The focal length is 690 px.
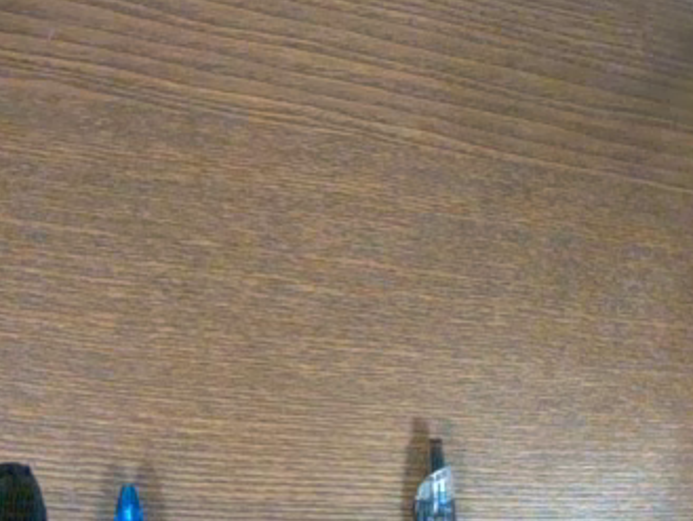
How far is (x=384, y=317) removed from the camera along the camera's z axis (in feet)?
0.798

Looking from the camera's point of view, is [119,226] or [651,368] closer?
[119,226]

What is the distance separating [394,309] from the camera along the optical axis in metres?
0.244

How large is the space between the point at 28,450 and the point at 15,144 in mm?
99

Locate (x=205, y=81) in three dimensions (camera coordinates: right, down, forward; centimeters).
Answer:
(-4.8, -6.2, 23.9)

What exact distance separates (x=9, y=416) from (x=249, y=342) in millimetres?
79

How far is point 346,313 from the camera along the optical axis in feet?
0.793

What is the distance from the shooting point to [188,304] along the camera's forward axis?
23.4 cm

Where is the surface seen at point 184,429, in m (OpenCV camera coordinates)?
(-0.054, 0.056, 0.232)

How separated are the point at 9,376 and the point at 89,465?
0.126ft

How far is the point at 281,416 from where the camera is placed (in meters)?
0.237

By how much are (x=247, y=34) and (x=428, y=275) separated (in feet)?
0.349

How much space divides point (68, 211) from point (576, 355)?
18.6 cm

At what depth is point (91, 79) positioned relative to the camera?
23.4 cm

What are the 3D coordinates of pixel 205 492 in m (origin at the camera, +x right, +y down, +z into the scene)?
(-0.047, 0.078, 0.232)

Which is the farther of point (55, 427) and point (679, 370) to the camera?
point (679, 370)

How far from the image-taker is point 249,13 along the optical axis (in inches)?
9.55

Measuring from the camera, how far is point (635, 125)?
261mm

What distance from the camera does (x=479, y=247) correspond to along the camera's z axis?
0.249m

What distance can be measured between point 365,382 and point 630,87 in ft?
0.504

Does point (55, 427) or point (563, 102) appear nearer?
point (55, 427)
